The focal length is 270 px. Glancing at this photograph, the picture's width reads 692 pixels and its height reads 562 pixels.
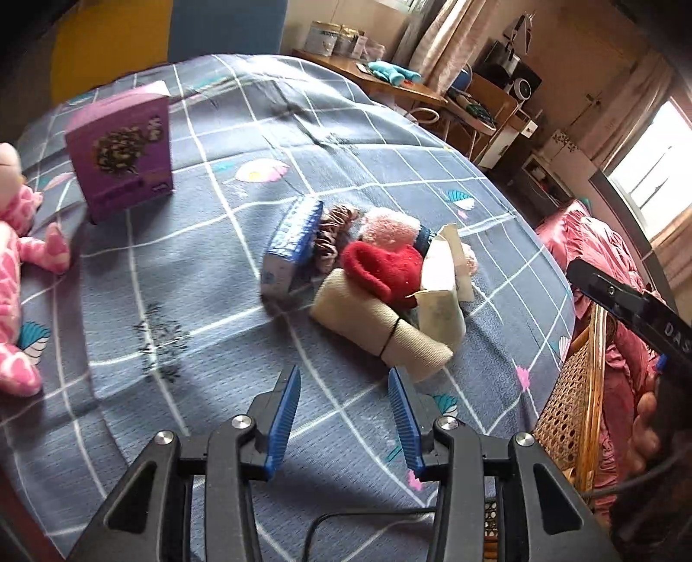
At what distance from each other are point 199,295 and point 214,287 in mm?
14

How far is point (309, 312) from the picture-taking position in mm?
212

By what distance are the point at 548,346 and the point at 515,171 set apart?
2.411 m

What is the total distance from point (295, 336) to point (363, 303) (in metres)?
0.059

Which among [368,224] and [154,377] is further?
[368,224]

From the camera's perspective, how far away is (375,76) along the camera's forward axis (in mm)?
679

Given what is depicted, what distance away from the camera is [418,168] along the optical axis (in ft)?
1.347

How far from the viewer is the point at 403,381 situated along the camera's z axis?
99 millimetres

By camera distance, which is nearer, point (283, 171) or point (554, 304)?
point (283, 171)

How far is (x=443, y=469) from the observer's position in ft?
0.198

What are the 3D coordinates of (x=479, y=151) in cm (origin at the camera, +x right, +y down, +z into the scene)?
(103.1, -113.8, 158.7)

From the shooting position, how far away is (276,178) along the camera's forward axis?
0.931ft

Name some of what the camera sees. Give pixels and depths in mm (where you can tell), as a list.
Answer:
- beige rolled cloth [381, 327]: 185 mm
- purple box [123, 147]
- bed [389, 143]: 424 mm
- red sock [383, 266]: 196 mm

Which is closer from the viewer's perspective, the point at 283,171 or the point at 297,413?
the point at 297,413

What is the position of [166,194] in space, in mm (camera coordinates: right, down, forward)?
(-194, -118, 226)

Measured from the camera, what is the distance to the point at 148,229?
20.1cm

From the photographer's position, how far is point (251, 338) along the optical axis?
0.186m

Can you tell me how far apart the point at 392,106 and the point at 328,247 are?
952mm
